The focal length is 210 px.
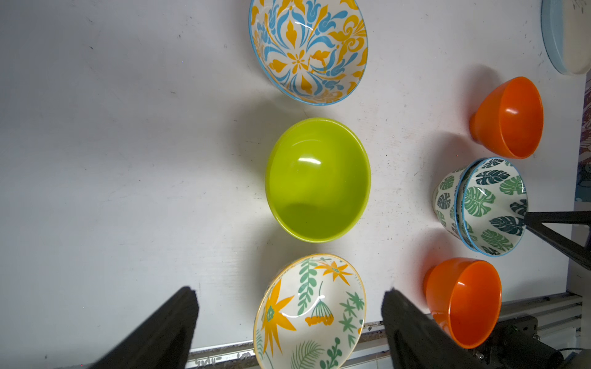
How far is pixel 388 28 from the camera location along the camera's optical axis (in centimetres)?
28.8

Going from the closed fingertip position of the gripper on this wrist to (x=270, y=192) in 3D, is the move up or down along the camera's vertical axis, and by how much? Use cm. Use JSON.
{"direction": "up", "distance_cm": 4.1}

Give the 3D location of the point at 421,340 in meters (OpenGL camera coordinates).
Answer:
(0.043, -0.050, -0.069)

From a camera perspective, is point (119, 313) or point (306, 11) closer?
point (119, 313)

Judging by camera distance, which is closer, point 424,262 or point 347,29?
point 347,29

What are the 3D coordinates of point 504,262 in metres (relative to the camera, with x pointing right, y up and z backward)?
(0.401, -0.144, -0.391)

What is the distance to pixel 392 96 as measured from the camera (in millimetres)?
293

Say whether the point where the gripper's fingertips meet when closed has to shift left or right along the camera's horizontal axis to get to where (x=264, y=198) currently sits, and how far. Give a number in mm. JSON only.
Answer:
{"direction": "left", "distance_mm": 33}

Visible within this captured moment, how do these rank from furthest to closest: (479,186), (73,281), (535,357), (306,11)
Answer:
(535,357), (479,186), (306,11), (73,281)

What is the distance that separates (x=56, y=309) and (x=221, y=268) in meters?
0.138

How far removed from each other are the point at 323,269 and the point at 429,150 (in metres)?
0.237

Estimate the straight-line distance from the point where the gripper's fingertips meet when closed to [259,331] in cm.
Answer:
12.8

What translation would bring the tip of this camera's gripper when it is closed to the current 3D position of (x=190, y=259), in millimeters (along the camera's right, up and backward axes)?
(-106, -26, -120)

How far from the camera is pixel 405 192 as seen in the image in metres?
0.306

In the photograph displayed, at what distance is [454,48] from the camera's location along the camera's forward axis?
0.330m

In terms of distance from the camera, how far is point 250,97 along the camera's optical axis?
23.0 cm

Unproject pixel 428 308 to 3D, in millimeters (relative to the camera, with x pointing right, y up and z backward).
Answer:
(217, -191, -330)

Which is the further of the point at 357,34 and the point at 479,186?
the point at 479,186

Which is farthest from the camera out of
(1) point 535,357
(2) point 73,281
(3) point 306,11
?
(1) point 535,357

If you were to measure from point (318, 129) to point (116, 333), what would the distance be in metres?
0.266

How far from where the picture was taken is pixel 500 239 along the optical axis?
0.287 metres

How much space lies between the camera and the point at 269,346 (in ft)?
0.674

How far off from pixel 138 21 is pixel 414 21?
0.350 meters

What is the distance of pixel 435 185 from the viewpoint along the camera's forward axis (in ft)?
1.069

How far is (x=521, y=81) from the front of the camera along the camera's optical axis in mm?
304

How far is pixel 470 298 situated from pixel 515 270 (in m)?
0.187

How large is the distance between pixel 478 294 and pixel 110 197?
0.483m
